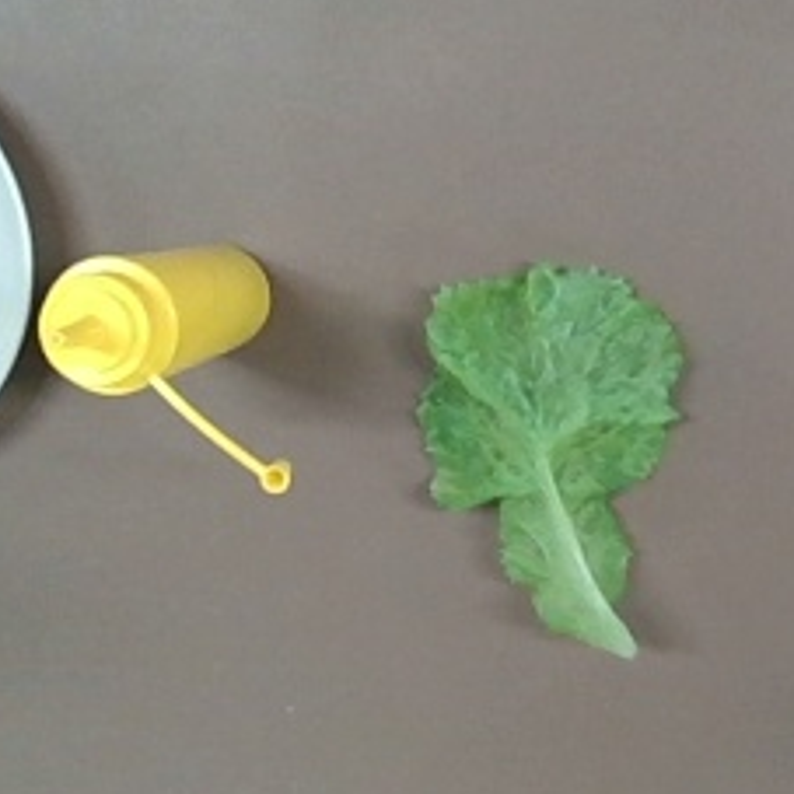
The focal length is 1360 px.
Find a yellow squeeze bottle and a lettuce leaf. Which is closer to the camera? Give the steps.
Yellow squeeze bottle: pixel (124, 323), depth ≈ 46.3 cm
Lettuce leaf: pixel (543, 410), depth ≈ 58.7 cm
Comparison: 46.3 < 58.7
Answer: yellow squeeze bottle
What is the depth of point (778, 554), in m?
0.61
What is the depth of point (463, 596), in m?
0.62
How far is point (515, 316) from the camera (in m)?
0.59
